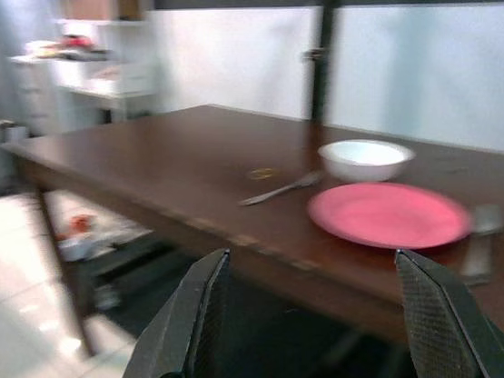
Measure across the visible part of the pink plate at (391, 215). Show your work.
Physical size ≈ 22.3 cm
Endpoints: (308, 212), (468, 218)
Size in the image = √((468 - 308)² + (218 - 212)²) = 160 px
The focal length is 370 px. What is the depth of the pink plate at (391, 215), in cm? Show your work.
Distance = focal length × physical size / size in the image = 370 × 22.3 / 160 = 51.6 cm
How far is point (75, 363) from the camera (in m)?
1.20
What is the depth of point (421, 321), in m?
0.09
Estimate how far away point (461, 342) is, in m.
0.07
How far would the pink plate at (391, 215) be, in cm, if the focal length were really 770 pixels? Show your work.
Distance = focal length × physical size / size in the image = 770 × 22.3 / 160 = 107.3 cm
